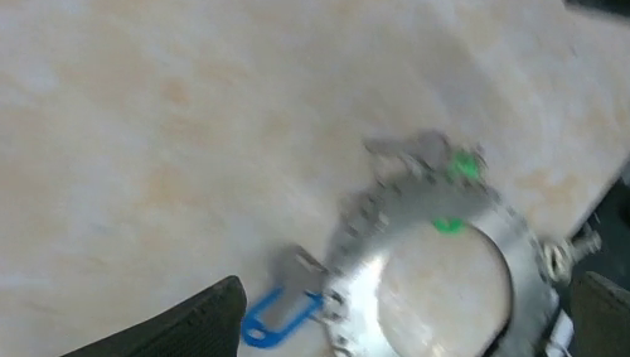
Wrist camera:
* **dist point (405, 281) to point (308, 23) (centimeters):** 14.9
* **larger camera distance point (326, 121) or point (33, 286):** point (326, 121)
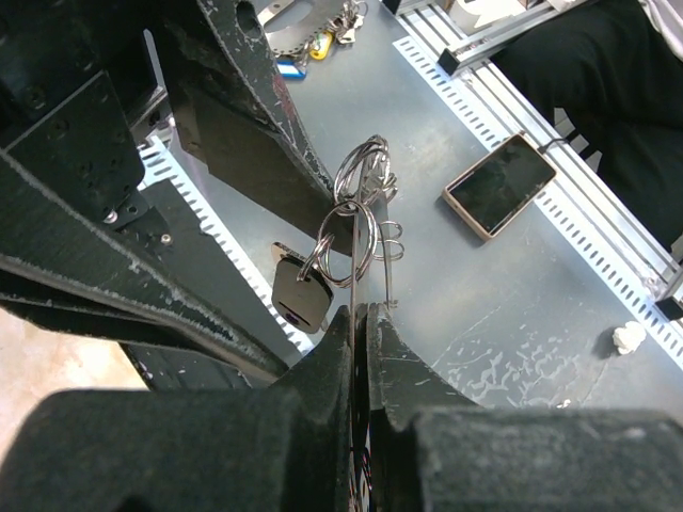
* **dist point (682, 98) to point (70, 250) (centimeters):** 95.6
* **larger camera distance point (682, 98) or point (473, 306):** point (682, 98)
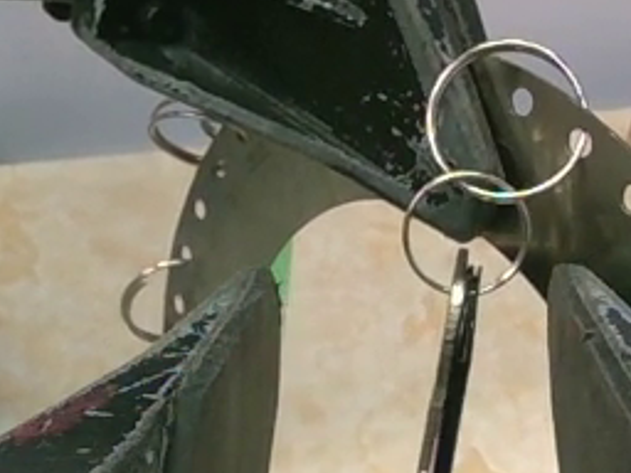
* **dist point (25, 149) to point (294, 168) (centimeters):** 66.9
* **larger camera distance point (178, 11) or point (25, 149):** point (25, 149)
